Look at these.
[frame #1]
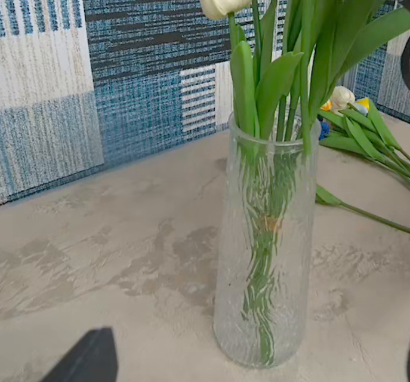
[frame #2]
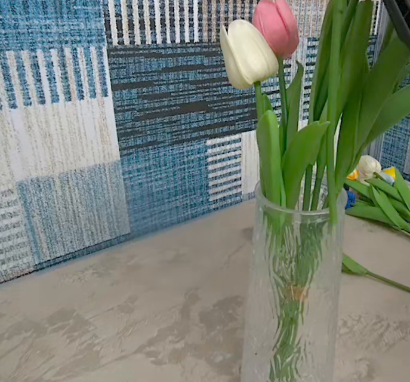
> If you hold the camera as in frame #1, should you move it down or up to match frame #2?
up
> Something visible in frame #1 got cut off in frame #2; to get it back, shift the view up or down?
down
